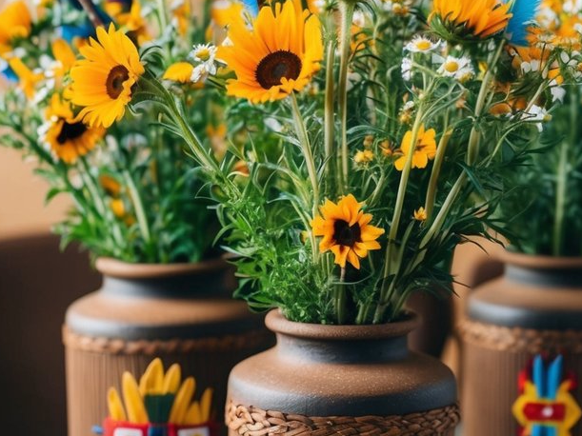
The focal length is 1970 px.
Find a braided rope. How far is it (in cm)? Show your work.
Pixel: (337, 425)
Endpoints: (226, 423), (455, 425)
Apparent size = sqrt((455 - 226)**2 + (425 - 423)**2) = 229 px
Real size ~ 13.8 cm
Distance = focal length * real size / apparent size = 1970 * 13.8 / 229 = 118.7 cm
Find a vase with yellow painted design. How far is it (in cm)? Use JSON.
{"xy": [154, 408], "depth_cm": 135.0}
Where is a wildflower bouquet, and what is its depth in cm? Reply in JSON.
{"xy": [369, 83], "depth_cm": 124.3}
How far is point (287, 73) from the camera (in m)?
1.142
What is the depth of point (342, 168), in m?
1.194
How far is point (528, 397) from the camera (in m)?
1.421
